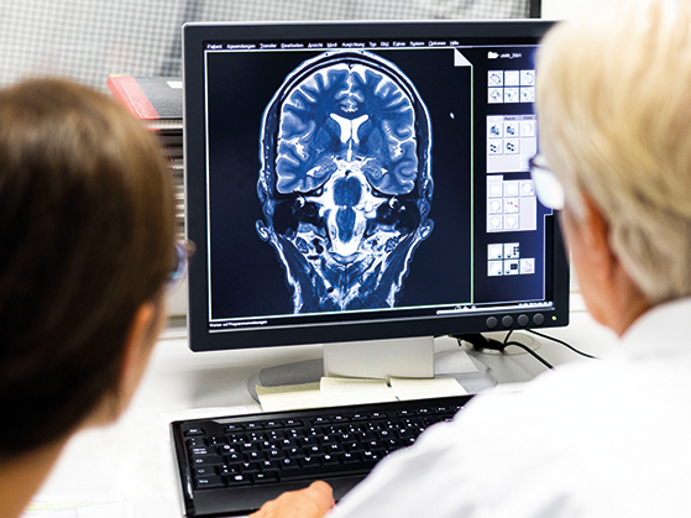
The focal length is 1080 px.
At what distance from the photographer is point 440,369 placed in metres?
1.61

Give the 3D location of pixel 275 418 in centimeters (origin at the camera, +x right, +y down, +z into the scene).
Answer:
(-9, 20, 135)

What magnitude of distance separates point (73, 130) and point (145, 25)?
1.29 meters

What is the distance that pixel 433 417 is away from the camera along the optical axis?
136 centimetres

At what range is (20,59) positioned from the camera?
1.89 meters

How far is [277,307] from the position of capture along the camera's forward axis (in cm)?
146

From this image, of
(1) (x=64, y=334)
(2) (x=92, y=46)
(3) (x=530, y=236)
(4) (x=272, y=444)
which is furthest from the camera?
(2) (x=92, y=46)

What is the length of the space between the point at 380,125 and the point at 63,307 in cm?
82

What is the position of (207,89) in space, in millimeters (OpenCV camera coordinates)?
(-176, -215, 1386)

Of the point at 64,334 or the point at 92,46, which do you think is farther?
the point at 92,46

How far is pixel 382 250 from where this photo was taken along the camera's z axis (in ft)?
4.84

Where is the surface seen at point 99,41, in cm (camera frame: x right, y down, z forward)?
(-43, -38, 192)

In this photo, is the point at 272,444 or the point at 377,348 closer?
the point at 272,444

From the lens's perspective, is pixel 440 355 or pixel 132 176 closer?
pixel 132 176

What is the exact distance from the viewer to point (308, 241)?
145 centimetres

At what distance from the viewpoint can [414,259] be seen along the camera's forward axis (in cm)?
149

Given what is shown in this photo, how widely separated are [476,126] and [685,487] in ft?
2.88

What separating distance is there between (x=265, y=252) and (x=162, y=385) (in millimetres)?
287

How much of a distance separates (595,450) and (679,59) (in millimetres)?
268

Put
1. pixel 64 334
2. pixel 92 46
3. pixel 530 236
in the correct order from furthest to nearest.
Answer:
pixel 92 46 → pixel 530 236 → pixel 64 334

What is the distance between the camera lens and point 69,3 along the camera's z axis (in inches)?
74.6

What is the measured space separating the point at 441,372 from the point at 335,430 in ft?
1.07

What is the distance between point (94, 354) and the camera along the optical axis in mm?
721
